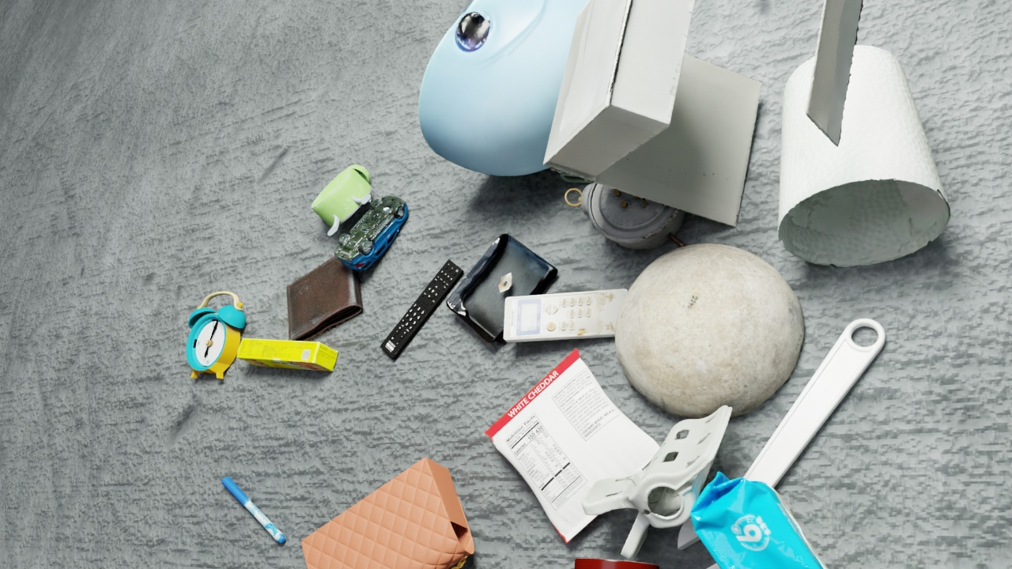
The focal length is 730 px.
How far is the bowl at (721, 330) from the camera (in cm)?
67.9
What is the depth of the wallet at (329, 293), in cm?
98.7
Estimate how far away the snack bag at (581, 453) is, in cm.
72.0
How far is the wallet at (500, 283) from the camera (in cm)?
84.2
